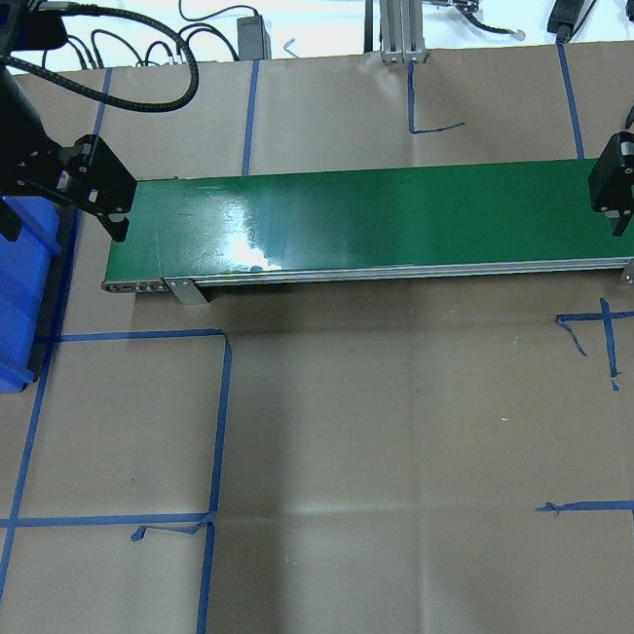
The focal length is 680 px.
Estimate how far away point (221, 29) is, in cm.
119.2
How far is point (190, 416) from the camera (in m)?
0.853
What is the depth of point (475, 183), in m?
0.888
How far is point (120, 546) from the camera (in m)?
0.791
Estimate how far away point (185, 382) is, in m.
0.871
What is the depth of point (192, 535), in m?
0.789
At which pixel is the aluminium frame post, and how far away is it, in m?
(400, 6), 0.974 m
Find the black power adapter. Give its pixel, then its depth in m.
(254, 44), 1.200 m
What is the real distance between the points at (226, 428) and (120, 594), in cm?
21.7
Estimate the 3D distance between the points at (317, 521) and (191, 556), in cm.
14.9
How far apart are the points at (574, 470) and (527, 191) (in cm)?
35.5
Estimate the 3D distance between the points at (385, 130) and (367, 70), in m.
0.123
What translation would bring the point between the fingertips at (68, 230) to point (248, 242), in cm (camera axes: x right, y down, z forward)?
8.4, -3.1, 29.9
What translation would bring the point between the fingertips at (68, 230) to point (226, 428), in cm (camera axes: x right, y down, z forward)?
6.2, 20.3, 27.3
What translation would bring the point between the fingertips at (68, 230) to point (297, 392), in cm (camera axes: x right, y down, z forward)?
14.7, 16.1, 29.0
